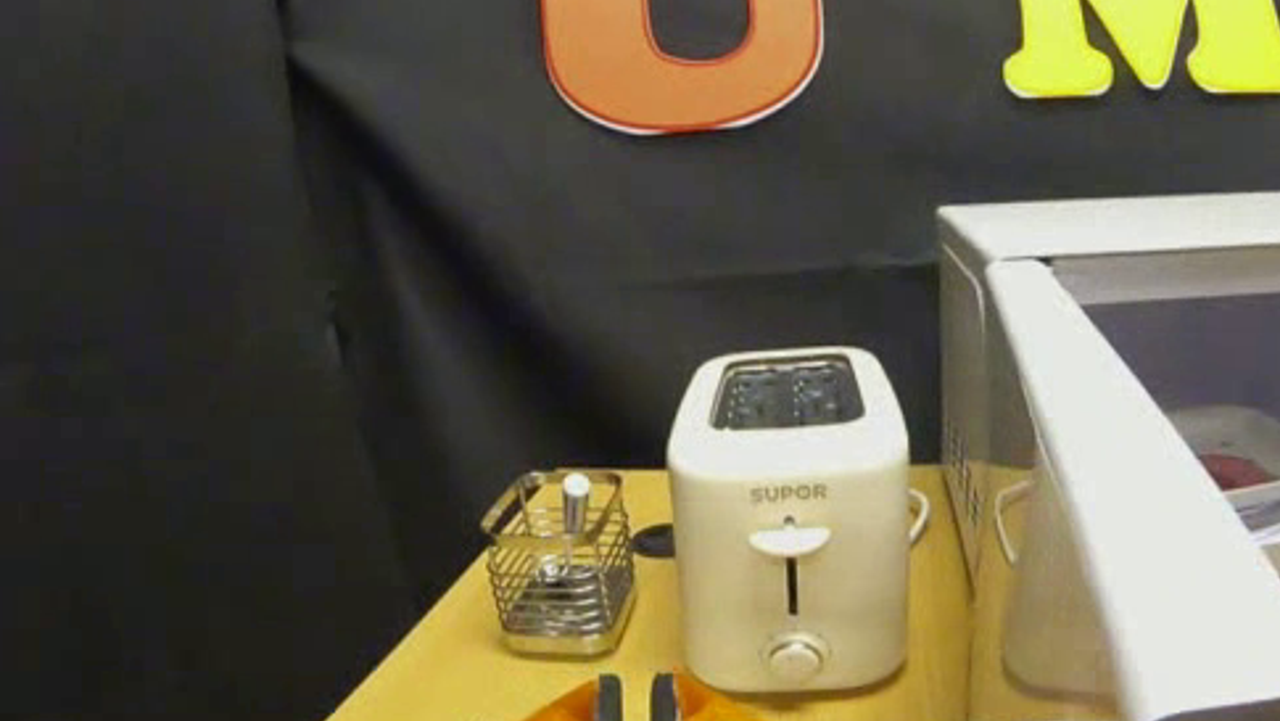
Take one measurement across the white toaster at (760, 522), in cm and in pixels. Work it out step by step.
Physical size: about 11.6 cm
Opposite edges: (675, 527), (910, 514)
Size in the image = sqrt((910 - 675)^2 + (527 - 514)^2) = 235 px
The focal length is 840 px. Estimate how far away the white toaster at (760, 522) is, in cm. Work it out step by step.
Depth = focal length * physical size / size in the image = 840 * 11.6 / 235 = 41.5 cm
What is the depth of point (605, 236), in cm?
80.4
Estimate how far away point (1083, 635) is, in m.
0.121
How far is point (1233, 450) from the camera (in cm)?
51.3
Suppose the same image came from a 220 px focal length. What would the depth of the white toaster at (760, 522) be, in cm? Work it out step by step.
Depth = focal length * physical size / size in the image = 220 * 11.6 / 235 = 10.9 cm
